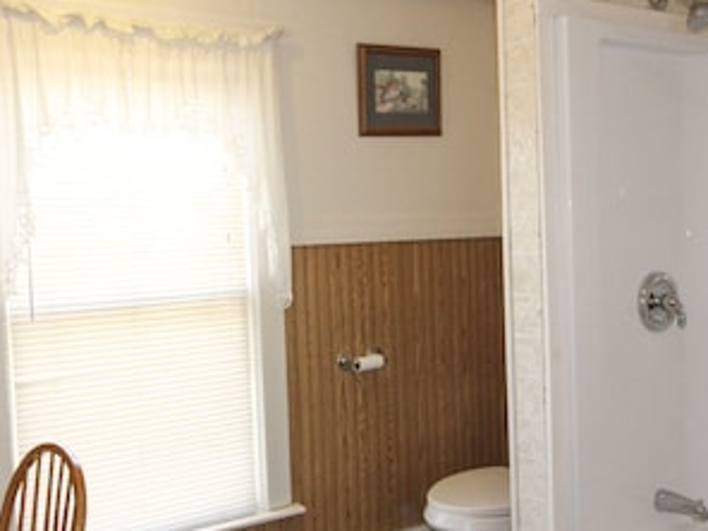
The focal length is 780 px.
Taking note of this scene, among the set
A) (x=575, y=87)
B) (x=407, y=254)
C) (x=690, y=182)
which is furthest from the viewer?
(x=407, y=254)

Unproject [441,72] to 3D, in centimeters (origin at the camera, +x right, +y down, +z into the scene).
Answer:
(30, -70, 295)

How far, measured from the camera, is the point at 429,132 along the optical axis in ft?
9.52

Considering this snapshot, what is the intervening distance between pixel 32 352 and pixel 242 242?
74cm

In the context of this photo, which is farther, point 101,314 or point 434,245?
point 434,245

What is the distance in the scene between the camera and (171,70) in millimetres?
2232

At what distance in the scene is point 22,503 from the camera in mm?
1873

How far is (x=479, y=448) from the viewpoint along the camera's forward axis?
3.10 meters

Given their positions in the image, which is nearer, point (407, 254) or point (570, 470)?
point (570, 470)

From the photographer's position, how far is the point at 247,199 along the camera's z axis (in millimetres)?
2437

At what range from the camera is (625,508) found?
2183 millimetres

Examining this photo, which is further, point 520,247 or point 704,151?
point 704,151

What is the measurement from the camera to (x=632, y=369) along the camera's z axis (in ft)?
7.32

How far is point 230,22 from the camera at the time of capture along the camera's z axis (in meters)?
2.40

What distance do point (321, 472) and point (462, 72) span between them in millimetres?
1558

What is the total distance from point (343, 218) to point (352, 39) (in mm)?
608

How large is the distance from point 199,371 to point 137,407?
232 millimetres

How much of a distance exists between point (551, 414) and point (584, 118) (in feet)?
2.46

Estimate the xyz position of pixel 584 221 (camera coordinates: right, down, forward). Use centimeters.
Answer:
(57, -11, 208)

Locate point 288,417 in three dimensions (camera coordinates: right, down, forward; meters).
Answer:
(-0.22, 0.50, 2.53)

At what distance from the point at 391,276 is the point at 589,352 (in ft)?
2.89

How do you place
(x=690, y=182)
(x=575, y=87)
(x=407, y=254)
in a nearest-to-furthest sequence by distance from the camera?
(x=575, y=87), (x=690, y=182), (x=407, y=254)

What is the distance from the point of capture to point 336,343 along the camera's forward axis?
8.73 feet
